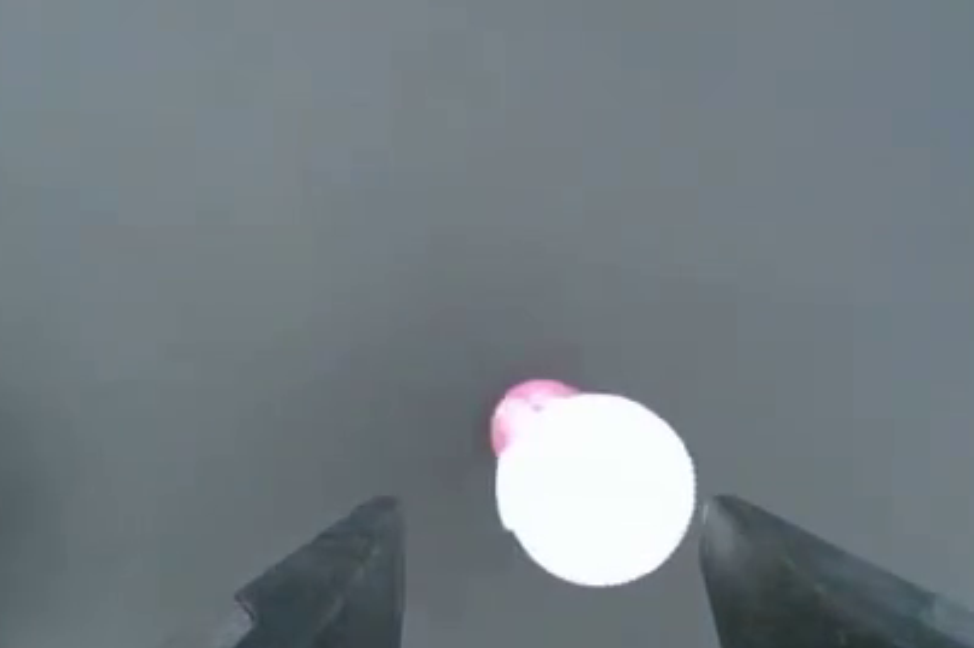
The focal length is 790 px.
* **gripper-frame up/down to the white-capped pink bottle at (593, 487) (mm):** 13 up
